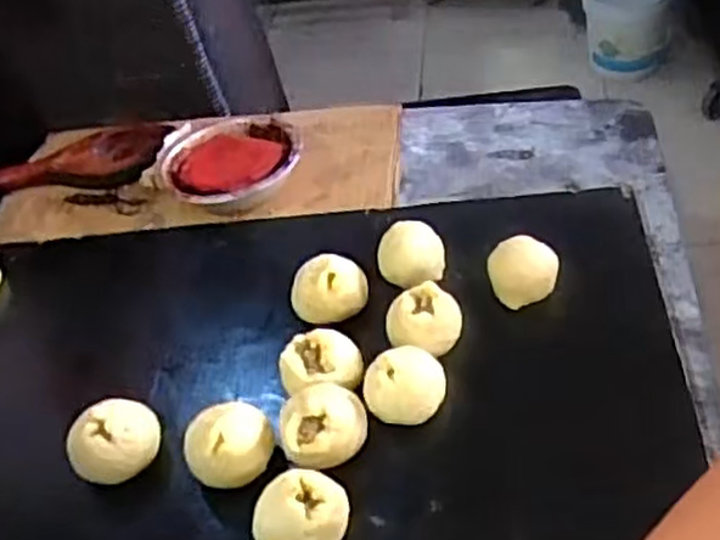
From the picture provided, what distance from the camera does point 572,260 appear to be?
0.903m

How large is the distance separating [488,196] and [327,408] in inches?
16.03

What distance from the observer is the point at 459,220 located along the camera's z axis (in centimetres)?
99.3

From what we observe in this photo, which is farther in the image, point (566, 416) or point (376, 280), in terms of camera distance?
point (376, 280)

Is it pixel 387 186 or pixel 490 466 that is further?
pixel 387 186

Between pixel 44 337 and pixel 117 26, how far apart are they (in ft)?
1.589

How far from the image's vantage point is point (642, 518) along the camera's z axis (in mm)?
677

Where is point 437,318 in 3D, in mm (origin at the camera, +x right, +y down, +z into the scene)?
(82, 49, 815)

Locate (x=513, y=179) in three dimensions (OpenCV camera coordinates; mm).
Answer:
(208, -122, 1047)

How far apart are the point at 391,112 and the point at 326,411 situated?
22.62 inches

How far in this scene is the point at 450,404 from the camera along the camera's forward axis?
775mm

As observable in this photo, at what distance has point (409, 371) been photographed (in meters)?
0.767

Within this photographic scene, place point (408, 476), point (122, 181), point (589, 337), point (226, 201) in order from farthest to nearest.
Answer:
point (122, 181)
point (226, 201)
point (589, 337)
point (408, 476)

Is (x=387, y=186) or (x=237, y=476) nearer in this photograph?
(x=237, y=476)

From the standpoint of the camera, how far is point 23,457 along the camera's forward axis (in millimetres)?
919

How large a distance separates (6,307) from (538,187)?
25.50 inches

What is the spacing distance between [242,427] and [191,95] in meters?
0.704

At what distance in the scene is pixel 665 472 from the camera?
0.693 meters

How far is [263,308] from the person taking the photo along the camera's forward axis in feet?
3.031

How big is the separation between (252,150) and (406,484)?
22.19 inches

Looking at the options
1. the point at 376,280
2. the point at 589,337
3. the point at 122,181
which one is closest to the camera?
the point at 589,337

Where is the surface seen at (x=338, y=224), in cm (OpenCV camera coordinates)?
(-2.2, -5.8, 103.0)

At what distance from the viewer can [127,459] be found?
0.778 m
